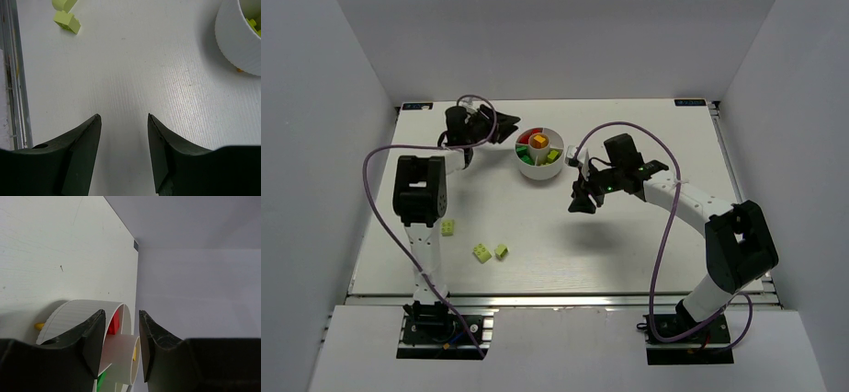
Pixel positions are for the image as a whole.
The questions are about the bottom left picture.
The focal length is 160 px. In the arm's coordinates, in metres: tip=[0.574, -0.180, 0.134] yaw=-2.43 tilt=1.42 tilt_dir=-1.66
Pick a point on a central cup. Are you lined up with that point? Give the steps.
Central cup: at (121, 353)
Spot straight below the gripper: (21, 307)
Offset right in the image ≈ 0.033 m
Offset up in the image ≈ -0.056 m
Image right, in the arm's axes = (cos(yaw), sin(yaw)) = (cos(-2.43), sin(-2.43)) = (-0.757, -0.653)
Image up, in the arm's axes = (-sin(yaw), cos(yaw)) = (0.653, -0.757)
Move = offset right * image right + offset up * image up = 0.033 * (-0.757, -0.653) + (-0.056) * (0.653, -0.757) = (-0.062, 0.021) m
Goal = tip + move = (0.574, -0.180) + (-0.062, 0.021) = (0.512, -0.159) m
Length of the move = sqrt((-0.062)^2 + 0.021^2) = 0.065 m
Lined up (within 0.02 m)? 0.065 >= 0.02, so no
